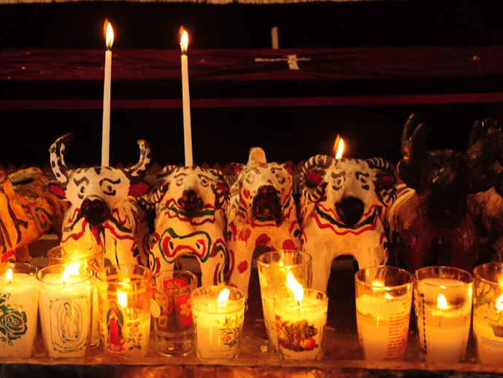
width of the glass candle holder at pixel (87,261) = 6.6 cm.
the ceramic bull figurine at pixel (259,214) span across = 8.9 cm.
the papier-mache animal head at pixel (97,182) est. width = 12.2 cm.
